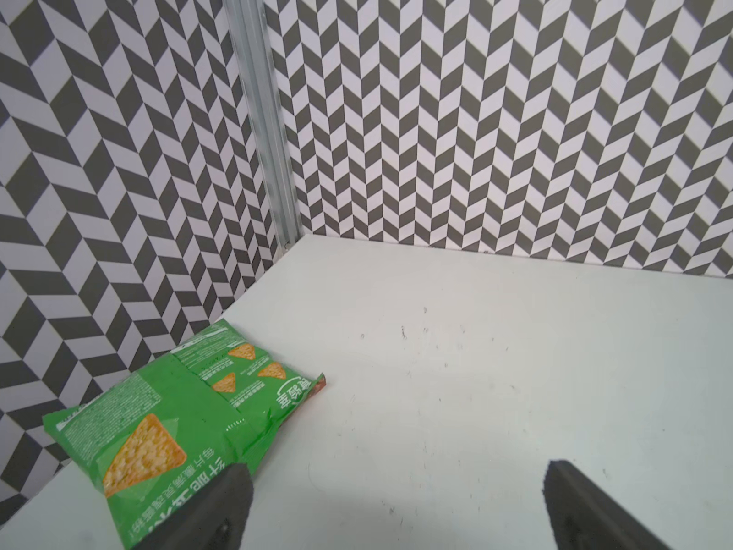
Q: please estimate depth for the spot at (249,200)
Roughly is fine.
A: around 48 centimeters
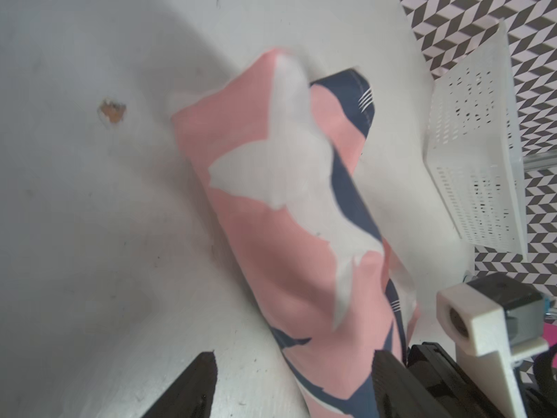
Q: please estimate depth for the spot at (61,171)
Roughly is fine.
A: around 9 centimeters
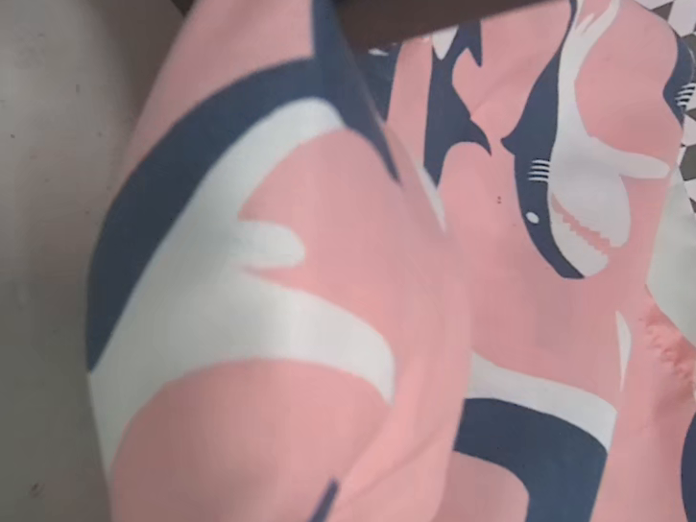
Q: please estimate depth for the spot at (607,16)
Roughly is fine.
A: around 27 centimeters
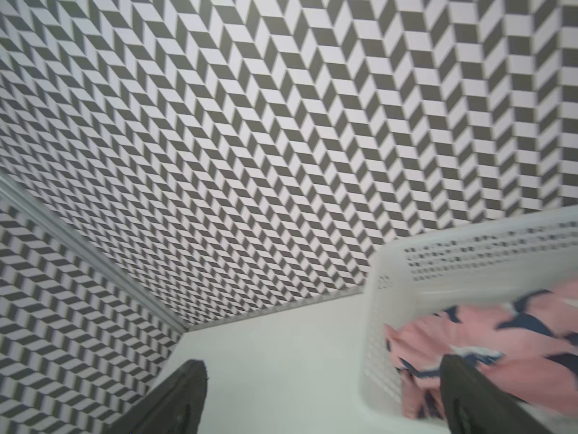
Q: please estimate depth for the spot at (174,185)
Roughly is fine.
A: around 49 centimeters
